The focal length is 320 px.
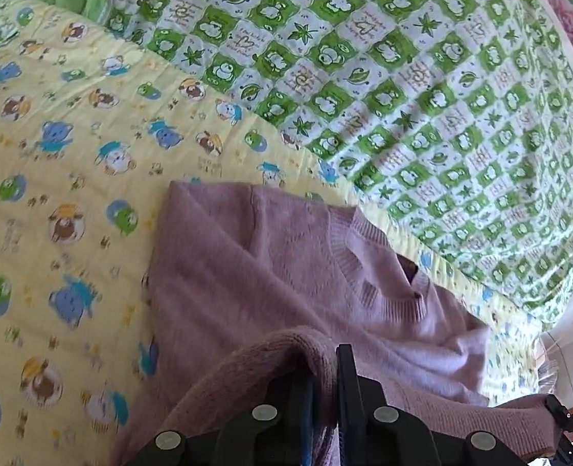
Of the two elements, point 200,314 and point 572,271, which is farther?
point 572,271

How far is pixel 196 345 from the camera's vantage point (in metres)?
0.208

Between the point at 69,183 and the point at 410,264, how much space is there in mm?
416

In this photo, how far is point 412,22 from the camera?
264 millimetres

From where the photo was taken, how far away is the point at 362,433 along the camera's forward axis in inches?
2.62

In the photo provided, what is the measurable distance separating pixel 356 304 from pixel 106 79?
14.43 inches

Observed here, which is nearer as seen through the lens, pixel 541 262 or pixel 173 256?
pixel 173 256

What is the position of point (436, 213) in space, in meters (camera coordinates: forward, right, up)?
(0.466, 0.241, 0.037)

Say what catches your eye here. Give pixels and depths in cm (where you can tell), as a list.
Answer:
- green-and-white checked pillow (383, 61): 30.5 cm
- yellow cartoon-print bed sheet (25, 214)
- small mauve knitted sweater (291, 265): 29.7 cm

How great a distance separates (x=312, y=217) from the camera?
33.0cm

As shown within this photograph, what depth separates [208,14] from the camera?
0.275 meters

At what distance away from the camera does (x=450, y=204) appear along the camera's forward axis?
45.3cm

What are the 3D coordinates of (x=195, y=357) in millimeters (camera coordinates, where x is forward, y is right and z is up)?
(202, -66, -85)

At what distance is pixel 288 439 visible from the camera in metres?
0.066

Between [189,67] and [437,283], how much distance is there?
0.491 m

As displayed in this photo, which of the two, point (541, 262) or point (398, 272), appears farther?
point (541, 262)

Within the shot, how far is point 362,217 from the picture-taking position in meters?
0.384

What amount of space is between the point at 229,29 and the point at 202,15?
3.7cm
